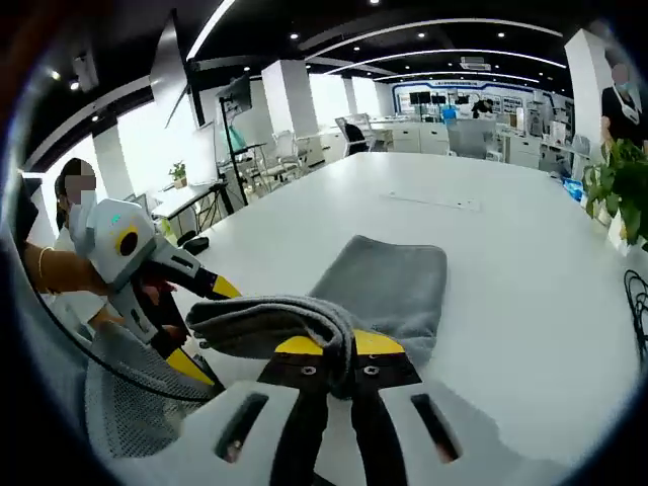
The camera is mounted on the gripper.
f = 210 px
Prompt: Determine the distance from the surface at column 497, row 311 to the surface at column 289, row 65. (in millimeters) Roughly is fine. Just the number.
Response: 5073

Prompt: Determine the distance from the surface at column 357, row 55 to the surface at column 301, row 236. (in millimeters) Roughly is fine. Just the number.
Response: 6043

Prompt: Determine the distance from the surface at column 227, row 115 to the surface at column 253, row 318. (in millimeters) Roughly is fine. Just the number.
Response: 2182

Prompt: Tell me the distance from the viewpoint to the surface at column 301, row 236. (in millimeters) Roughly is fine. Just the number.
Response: 485

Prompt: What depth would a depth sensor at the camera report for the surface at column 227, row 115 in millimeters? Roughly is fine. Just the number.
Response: 1639

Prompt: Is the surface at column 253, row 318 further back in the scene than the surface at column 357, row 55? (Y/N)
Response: N

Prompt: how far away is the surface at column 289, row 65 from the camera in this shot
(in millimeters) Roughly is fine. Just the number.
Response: 3403

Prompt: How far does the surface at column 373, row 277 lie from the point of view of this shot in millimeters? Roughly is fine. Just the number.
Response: 311

